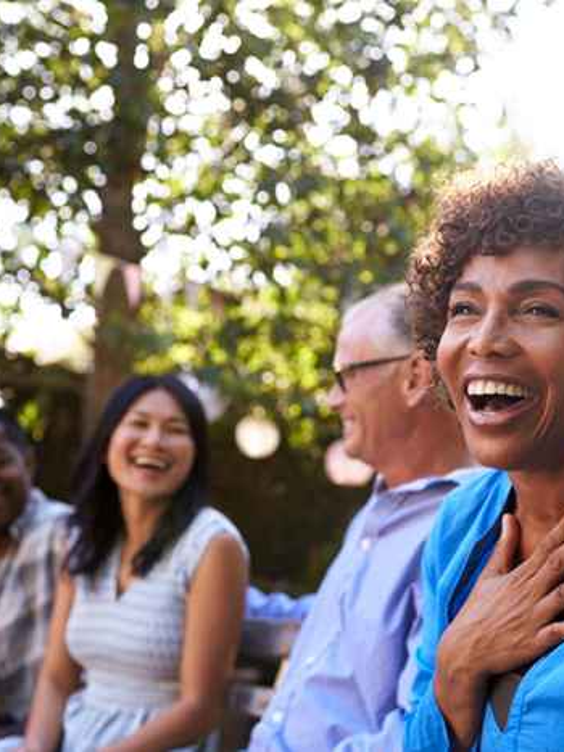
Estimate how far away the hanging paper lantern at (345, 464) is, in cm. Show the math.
Edge pixels: (327, 447), (367, 483)
Real span ≈ 28.0 cm
Apparent span = √((367 − 327)² + (483 − 447)²) = 54 px
Focal length ≈ 1350 px
Depth = focal length × real span ÷ apparent span = 1350 × 28.0 ÷ 54 = 700.0 cm
